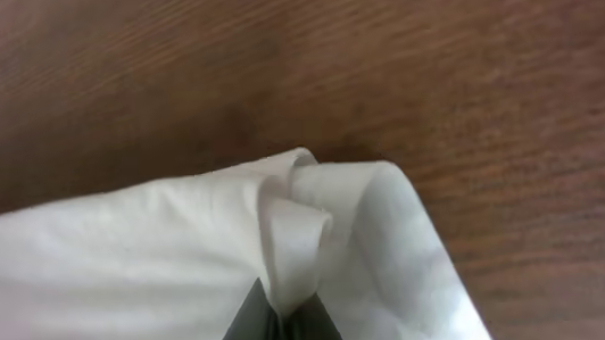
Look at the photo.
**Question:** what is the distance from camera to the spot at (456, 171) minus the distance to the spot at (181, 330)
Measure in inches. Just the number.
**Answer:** -0.9

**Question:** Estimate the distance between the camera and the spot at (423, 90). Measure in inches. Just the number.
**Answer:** 4.1

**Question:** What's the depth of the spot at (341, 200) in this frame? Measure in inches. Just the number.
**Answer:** 4.3

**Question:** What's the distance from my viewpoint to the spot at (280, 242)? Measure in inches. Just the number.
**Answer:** 4.2

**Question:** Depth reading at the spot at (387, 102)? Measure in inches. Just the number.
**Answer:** 4.2

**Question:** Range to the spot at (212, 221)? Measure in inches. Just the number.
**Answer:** 4.6

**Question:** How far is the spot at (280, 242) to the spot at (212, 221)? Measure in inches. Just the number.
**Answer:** 1.0

